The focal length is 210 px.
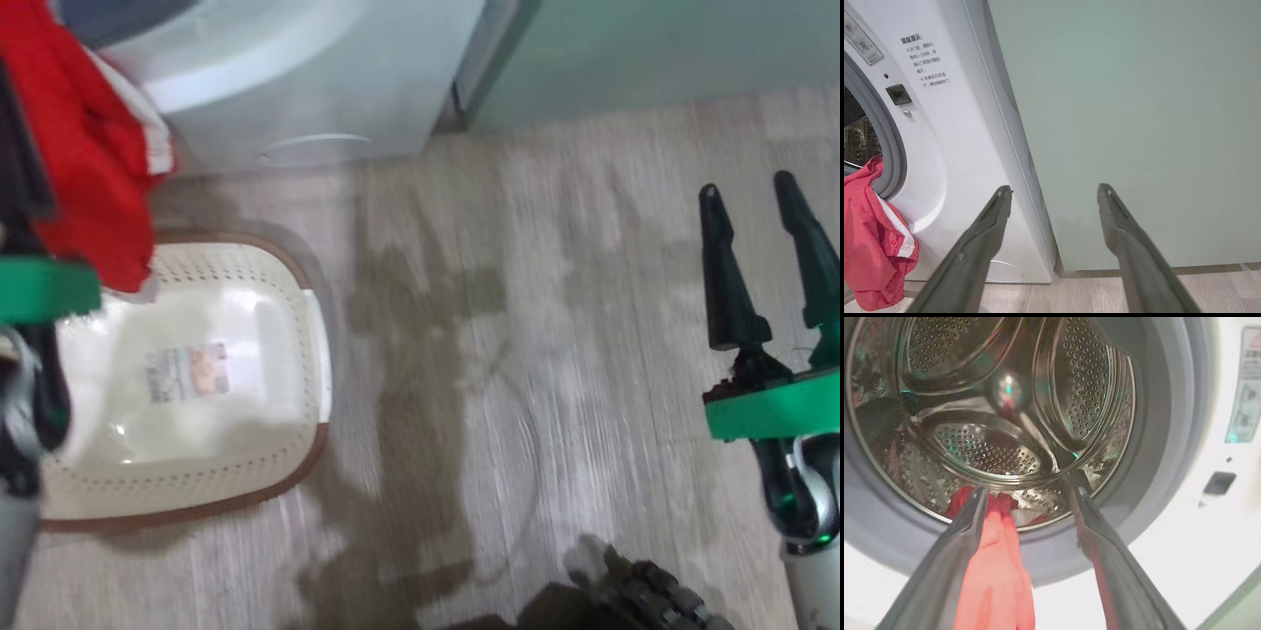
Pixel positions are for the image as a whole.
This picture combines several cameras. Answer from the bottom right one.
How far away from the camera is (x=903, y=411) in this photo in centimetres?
45.7

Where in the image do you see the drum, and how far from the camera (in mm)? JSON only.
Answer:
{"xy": [984, 451], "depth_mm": 544}

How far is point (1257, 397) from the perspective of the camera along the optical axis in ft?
0.527

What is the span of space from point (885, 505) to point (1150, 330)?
304mm

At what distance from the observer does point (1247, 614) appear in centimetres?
31.5

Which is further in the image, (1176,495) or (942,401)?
(942,401)

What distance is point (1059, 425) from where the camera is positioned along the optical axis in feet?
1.708

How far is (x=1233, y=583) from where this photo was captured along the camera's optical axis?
0.255 m

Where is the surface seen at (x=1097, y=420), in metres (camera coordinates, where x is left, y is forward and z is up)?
(-0.110, 0.540, 0.132)

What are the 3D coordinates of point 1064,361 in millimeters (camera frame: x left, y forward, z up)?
(-26, 462, 244)

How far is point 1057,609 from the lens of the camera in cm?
28.0

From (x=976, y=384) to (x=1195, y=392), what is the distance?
0.421 m

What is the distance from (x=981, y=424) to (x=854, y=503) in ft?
1.109

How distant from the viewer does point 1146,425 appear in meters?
0.200

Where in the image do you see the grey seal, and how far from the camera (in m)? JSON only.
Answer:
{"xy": [1162, 447], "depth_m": 0.178}

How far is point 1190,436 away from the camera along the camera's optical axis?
16.9 centimetres

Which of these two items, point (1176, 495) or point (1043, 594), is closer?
point (1176, 495)

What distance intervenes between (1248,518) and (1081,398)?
39.1 centimetres

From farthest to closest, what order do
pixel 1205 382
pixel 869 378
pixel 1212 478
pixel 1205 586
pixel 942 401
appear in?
pixel 942 401
pixel 869 378
pixel 1205 586
pixel 1212 478
pixel 1205 382
